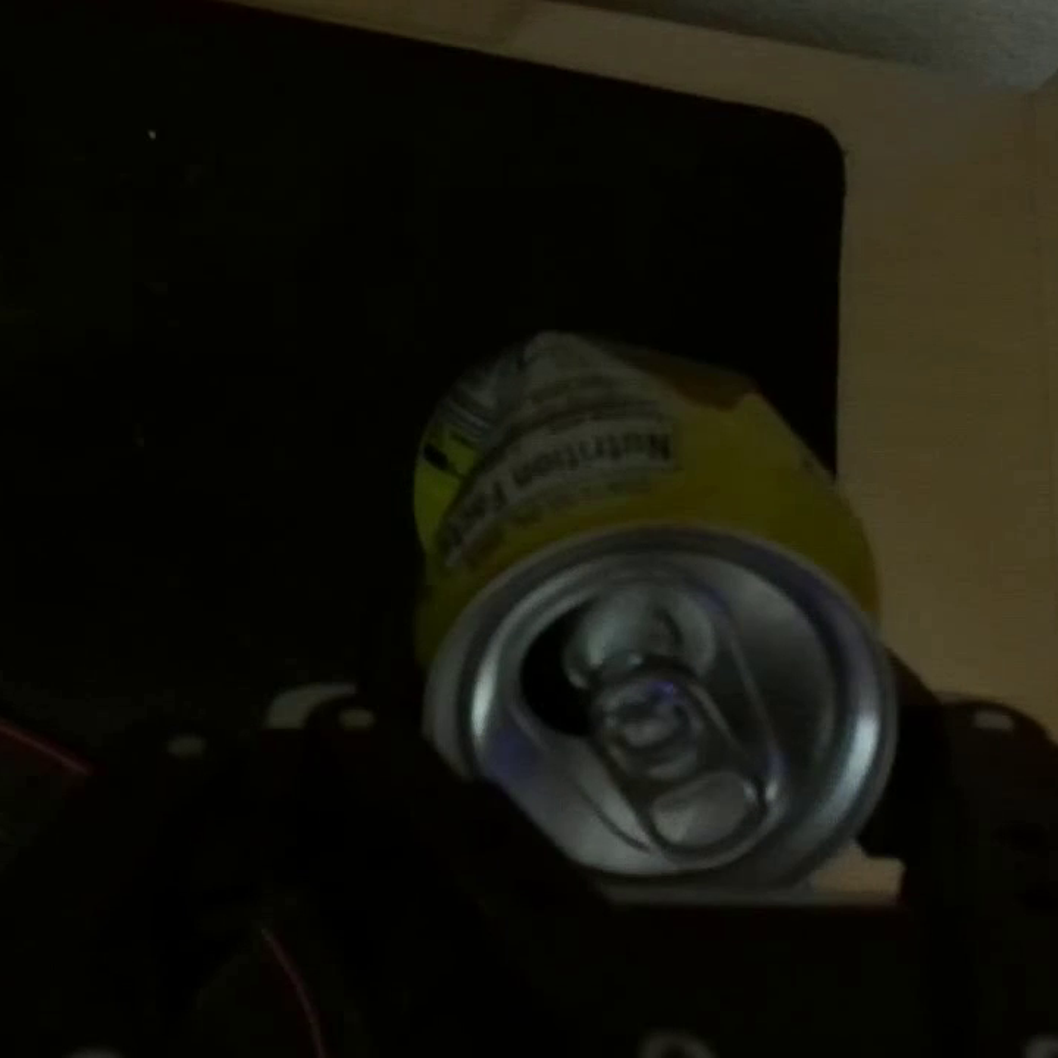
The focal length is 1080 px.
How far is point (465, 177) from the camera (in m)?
0.335
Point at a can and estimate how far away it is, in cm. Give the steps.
Position in the image: (645, 641)
Opposite edges: (417, 612), (876, 607)
Apparent span = sqrt((876 - 417)^2 + (612 - 607)^2) = 459 px
Real span: about 5.8 cm
Depth = focal length * real span / apparent span = 1080 * 5.8 / 459 = 13.6 cm
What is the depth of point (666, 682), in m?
0.135
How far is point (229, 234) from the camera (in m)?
0.319
